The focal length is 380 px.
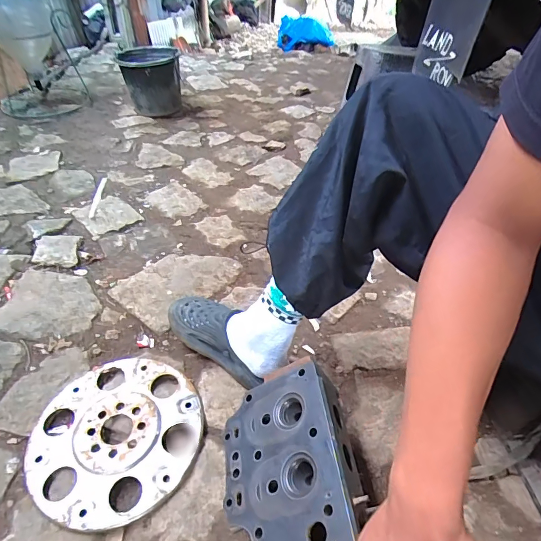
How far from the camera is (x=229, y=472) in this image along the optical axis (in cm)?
53.0

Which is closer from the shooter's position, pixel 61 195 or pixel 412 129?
pixel 412 129

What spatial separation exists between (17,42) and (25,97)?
23.2 cm

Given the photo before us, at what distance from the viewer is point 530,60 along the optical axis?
264mm

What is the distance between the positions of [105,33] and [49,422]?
238.0 centimetres

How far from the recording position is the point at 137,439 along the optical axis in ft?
1.966

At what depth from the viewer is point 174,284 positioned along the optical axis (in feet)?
2.819

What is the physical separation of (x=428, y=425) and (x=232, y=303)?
1.916 feet

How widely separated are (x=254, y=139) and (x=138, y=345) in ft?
3.365

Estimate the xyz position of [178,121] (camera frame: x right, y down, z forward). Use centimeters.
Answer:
(-37.2, -60.3, 154.5)

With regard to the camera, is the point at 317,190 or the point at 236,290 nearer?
the point at 317,190

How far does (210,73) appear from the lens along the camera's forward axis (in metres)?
2.006

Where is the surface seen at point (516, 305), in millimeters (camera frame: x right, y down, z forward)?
(207, 29, 319)

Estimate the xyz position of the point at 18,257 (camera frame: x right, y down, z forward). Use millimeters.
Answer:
(-585, -31, 885)

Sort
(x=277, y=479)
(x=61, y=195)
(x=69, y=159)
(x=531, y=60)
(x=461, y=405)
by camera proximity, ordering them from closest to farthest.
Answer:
(x=531, y=60), (x=461, y=405), (x=277, y=479), (x=61, y=195), (x=69, y=159)

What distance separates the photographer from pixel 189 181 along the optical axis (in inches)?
48.41

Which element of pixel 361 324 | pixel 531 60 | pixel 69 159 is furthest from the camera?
pixel 69 159

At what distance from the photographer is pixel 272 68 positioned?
218.7cm

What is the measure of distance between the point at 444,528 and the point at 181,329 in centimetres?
53.5

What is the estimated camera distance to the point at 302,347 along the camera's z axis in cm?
78.8

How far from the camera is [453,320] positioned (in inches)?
12.57

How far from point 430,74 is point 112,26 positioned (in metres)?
1.951

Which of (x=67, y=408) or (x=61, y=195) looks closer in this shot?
(x=67, y=408)
